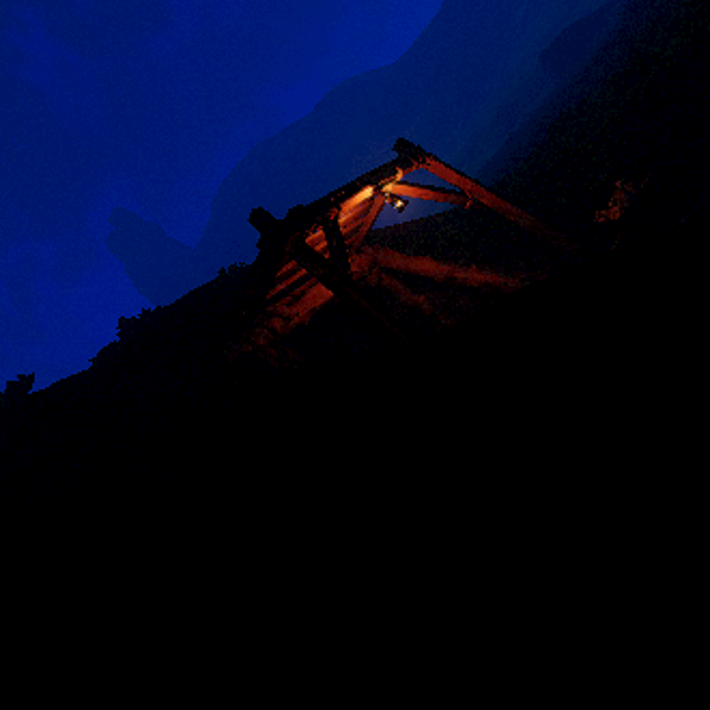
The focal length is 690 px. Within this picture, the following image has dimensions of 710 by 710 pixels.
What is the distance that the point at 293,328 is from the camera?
11486 millimetres

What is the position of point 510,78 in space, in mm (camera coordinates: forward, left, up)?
(75997, -17068, 30927)

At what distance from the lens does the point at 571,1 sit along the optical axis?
70565mm

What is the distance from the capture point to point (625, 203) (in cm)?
1168

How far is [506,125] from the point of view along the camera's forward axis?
206 ft

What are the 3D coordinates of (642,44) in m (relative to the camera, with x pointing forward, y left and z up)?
(20.69, -8.33, 9.26)

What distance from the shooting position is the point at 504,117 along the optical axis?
6306 cm

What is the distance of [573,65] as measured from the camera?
165 feet

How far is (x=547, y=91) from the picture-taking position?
5684cm

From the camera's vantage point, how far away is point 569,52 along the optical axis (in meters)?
53.4

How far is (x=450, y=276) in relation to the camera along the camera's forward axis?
13.4 m
